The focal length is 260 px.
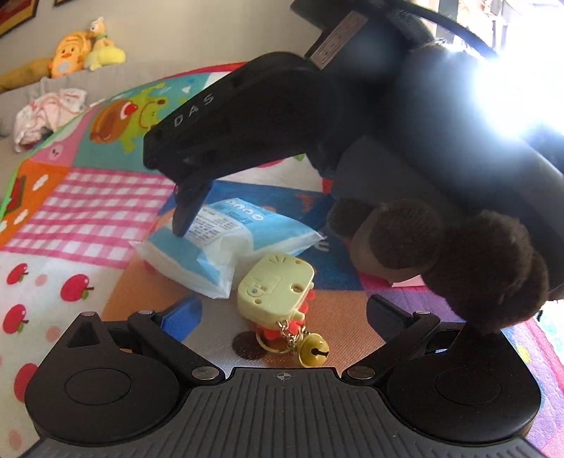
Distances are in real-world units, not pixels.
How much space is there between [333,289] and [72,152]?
428 mm

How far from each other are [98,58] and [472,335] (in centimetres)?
134.4

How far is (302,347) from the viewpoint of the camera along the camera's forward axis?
0.463 feet

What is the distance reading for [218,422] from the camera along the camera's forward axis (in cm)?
4.4

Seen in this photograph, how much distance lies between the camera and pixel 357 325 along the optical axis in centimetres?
17.8

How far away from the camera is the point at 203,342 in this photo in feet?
0.486

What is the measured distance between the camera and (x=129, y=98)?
343mm

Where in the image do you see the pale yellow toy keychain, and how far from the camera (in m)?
[277, 289], 0.162 m

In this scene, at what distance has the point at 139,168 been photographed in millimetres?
331

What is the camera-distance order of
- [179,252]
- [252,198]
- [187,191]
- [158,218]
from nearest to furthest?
[187,191] < [179,252] < [158,218] < [252,198]

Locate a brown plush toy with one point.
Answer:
(458, 254)

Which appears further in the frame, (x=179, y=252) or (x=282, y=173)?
(x=282, y=173)

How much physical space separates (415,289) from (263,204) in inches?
7.52

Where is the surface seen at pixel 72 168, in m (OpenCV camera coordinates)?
(-0.327, -0.100, 0.305)

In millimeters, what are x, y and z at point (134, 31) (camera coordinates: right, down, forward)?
(-709, -972, 833)

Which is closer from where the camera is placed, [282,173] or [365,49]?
[365,49]

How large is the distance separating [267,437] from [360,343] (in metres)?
0.140

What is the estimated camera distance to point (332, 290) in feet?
0.674

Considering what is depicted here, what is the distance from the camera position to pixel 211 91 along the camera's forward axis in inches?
3.75
